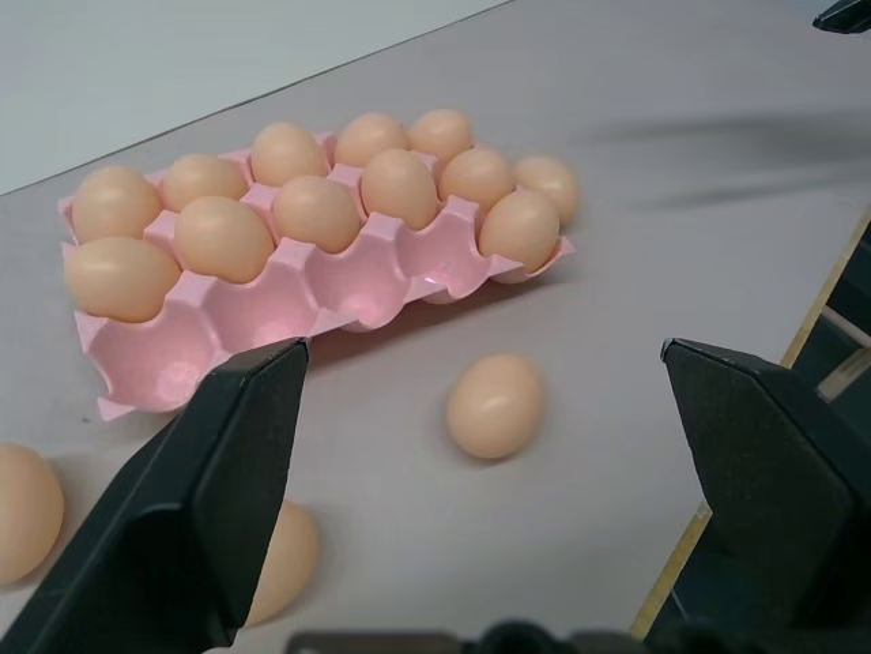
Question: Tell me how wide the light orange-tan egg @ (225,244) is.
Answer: 0.041 metres.

